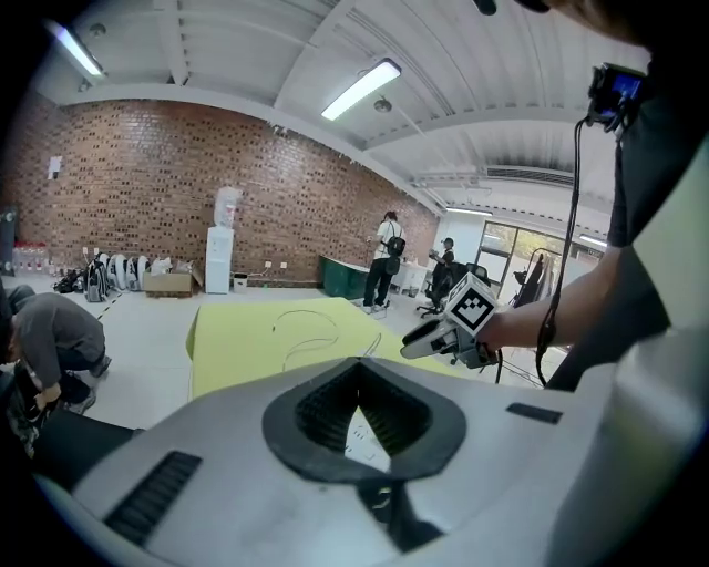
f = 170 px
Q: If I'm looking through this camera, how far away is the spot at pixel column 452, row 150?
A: 84.2 inches
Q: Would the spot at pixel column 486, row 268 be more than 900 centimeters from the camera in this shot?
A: Nope
